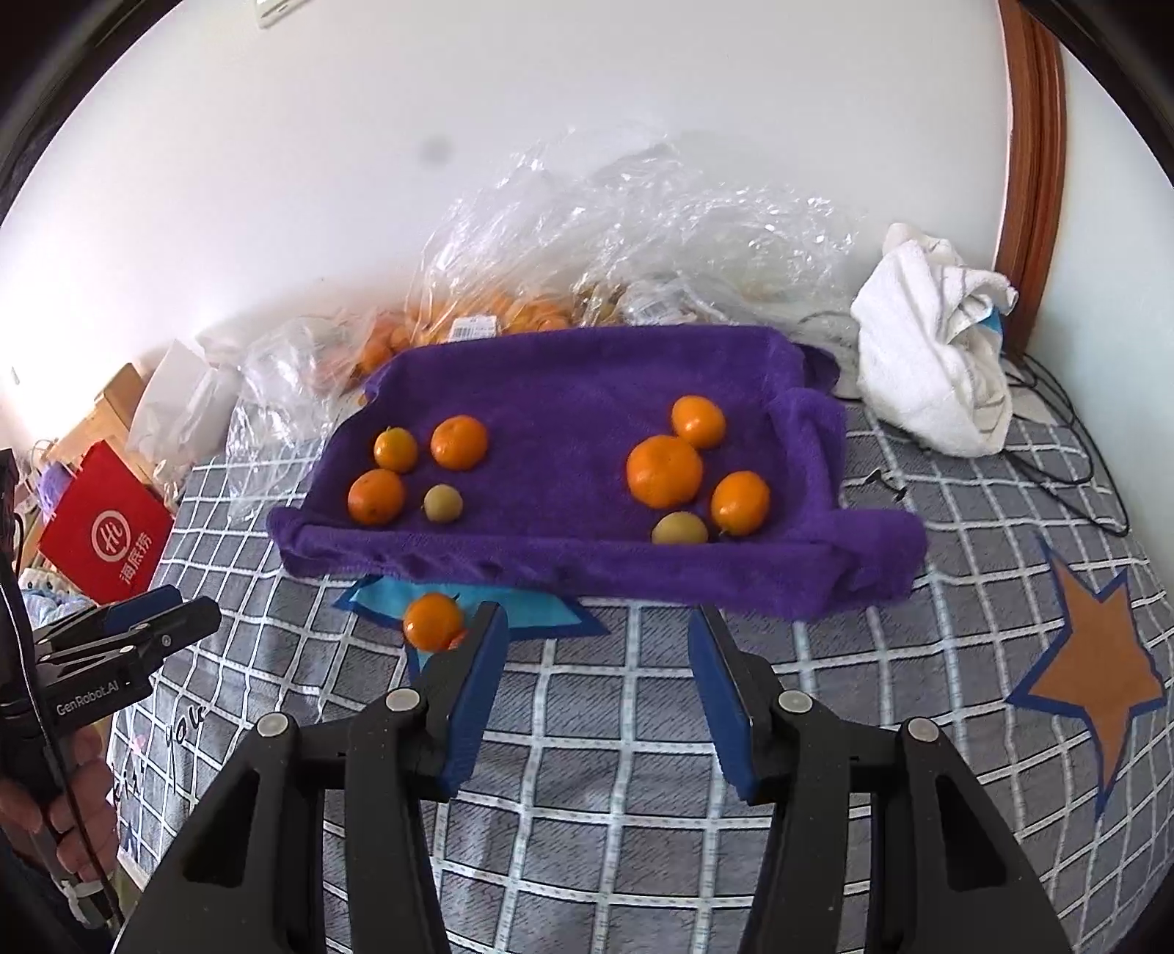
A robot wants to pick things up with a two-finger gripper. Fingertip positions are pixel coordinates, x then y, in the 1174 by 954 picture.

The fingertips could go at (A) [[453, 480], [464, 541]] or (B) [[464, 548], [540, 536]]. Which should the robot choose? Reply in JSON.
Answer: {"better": "A", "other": "misses"}

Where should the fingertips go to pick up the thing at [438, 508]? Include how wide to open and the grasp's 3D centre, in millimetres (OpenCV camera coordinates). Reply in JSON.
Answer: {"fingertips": [[415, 521], [481, 503]], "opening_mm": 47, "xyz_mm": [-96, 8, 281]}

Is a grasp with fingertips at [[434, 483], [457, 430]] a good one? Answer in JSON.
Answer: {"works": true}

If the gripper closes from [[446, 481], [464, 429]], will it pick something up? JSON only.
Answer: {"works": true}

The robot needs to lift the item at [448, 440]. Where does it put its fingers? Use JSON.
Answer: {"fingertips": [[426, 473], [503, 433]]}

